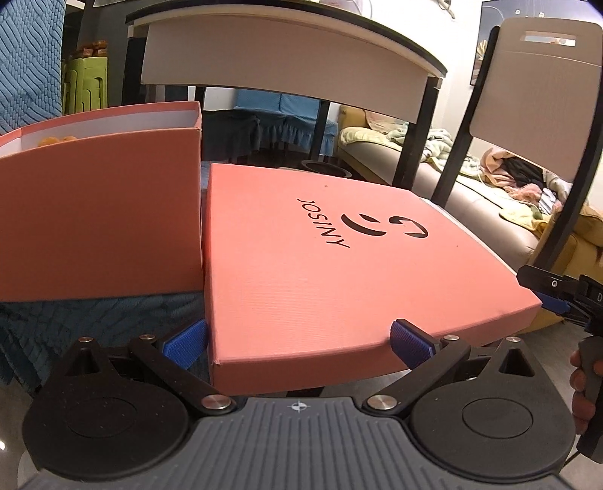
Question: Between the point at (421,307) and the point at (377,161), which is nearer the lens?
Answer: the point at (421,307)

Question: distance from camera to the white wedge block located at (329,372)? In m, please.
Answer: I can't spot any white wedge block.

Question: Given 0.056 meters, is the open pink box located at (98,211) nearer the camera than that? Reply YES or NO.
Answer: NO

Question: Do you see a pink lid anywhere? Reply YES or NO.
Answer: YES

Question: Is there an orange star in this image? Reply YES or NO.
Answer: NO

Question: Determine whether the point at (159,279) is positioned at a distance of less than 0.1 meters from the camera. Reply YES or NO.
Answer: NO

